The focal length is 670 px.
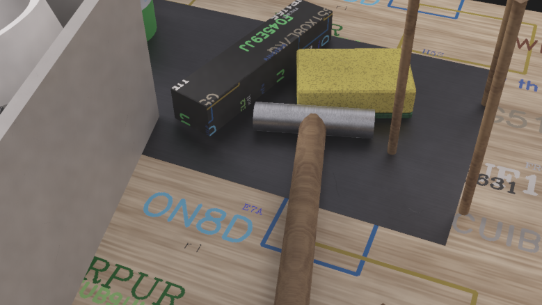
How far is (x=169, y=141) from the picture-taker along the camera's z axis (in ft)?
2.047

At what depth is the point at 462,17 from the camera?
0.772 metres

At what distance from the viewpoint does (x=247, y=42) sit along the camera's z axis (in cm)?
67.6

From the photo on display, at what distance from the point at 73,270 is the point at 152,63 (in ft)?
0.953

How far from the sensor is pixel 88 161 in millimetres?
495

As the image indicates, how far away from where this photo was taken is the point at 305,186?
0.543 m

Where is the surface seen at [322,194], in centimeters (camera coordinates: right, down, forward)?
(4.4, 3.6, 57.1)

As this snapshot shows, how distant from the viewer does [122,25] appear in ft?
1.741

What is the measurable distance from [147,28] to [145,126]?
6.71 inches

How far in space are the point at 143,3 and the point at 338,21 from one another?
0.724ft

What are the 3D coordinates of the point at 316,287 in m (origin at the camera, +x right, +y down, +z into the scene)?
(0.034, 0.101, 0.502)

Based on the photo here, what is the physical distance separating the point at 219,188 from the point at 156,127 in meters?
0.105

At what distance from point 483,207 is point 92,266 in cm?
32.1

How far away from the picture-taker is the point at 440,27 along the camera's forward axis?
0.757 meters

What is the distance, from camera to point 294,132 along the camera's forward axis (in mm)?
621

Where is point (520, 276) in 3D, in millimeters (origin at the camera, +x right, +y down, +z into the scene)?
(188, 93, 507)

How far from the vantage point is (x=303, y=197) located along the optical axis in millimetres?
534

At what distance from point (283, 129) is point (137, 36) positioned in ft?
0.509
